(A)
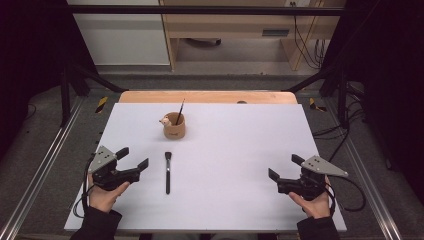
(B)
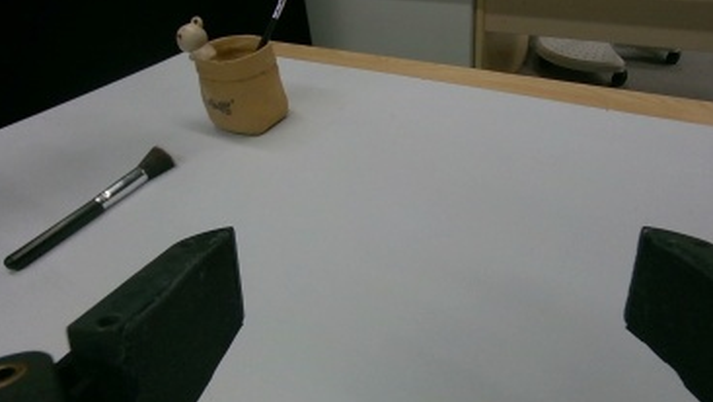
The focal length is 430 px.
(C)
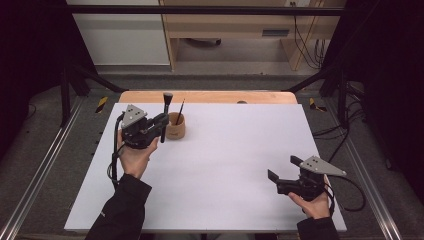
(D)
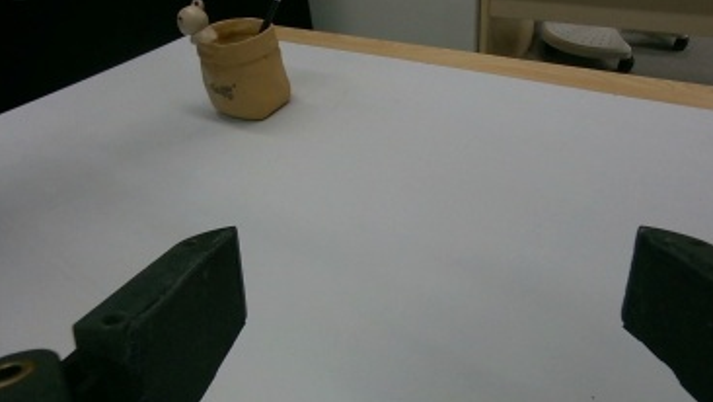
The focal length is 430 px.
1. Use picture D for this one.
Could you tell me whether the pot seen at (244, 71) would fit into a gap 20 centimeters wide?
yes
